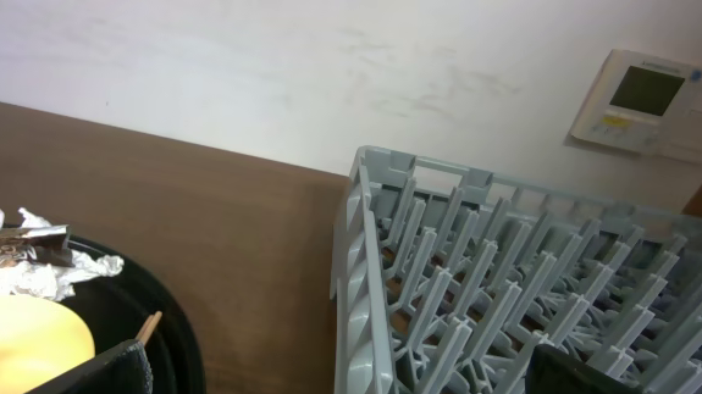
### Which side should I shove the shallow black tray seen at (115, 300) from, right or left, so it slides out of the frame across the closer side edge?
Right

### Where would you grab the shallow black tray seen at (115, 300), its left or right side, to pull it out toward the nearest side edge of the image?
Left

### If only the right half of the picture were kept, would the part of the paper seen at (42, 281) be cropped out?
Yes

